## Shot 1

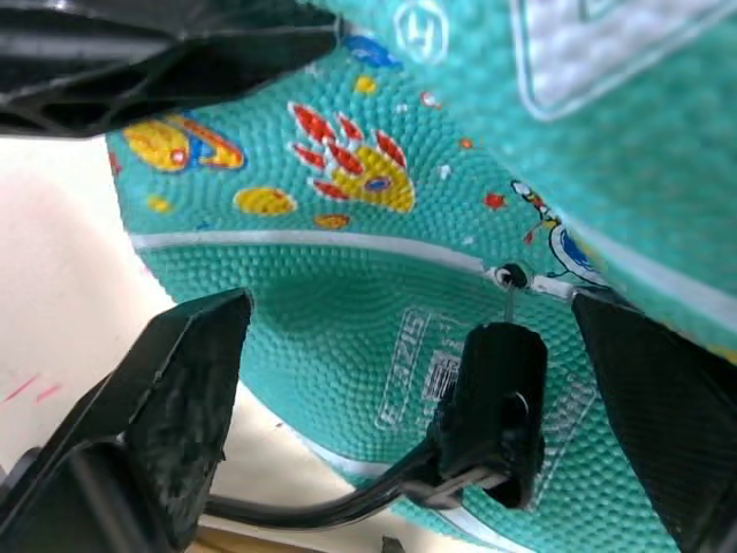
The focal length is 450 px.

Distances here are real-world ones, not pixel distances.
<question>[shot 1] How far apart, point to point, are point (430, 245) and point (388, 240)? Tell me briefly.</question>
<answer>I'd say 1.1cm.</answer>
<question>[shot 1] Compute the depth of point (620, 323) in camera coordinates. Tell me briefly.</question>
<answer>8.4cm or so.</answer>
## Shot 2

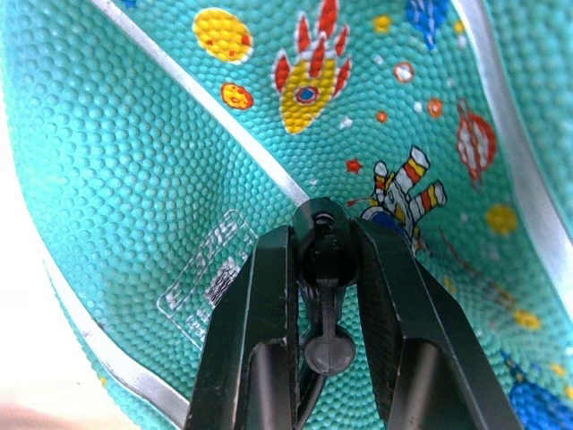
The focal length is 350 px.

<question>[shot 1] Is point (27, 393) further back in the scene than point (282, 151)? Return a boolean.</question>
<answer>true</answer>
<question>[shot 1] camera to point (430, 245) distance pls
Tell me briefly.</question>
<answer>Roughly 11.3cm.</answer>
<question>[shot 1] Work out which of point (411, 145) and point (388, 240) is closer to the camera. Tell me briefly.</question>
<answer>Point (411, 145), by the look of it.</answer>
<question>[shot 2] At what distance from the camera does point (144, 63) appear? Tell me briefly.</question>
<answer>Approximately 7.2cm.</answer>
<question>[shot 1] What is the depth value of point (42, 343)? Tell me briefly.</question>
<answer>Roughly 22.3cm.</answer>
